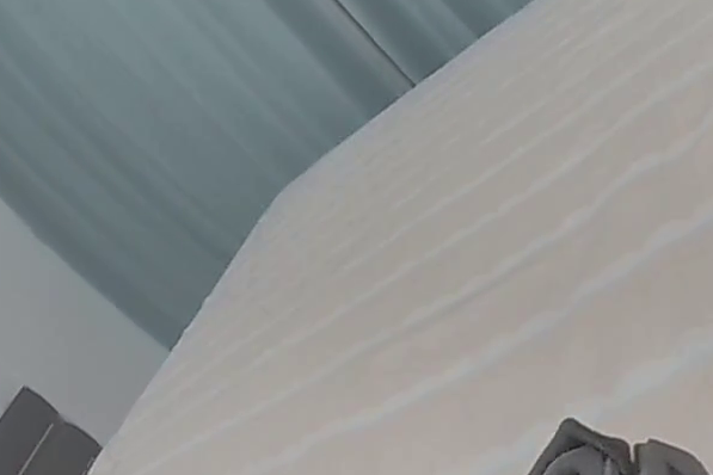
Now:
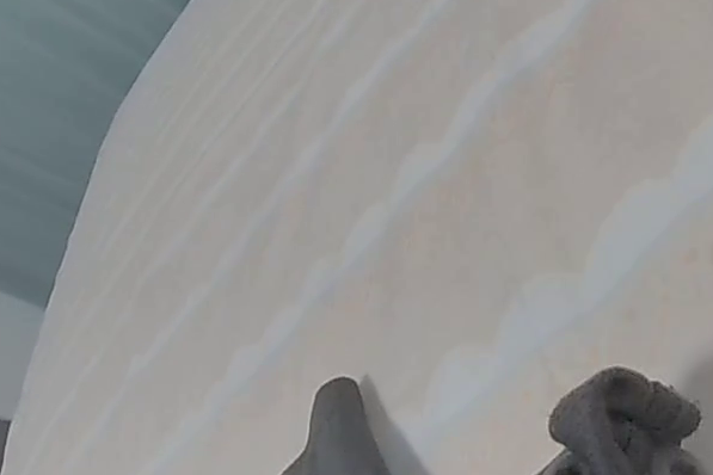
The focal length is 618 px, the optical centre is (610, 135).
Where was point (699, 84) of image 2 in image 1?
out of view
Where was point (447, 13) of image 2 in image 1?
out of view
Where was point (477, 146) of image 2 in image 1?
out of view
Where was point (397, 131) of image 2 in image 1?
out of view
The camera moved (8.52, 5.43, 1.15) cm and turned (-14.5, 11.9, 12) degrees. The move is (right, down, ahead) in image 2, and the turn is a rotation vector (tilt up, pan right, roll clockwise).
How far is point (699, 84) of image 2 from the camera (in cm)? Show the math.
In image 1: out of view, so can't triangulate
Estimated depth: about 13.7 cm
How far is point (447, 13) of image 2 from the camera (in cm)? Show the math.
In image 1: out of view, so can't triangulate
Estimated depth: about 23.2 cm
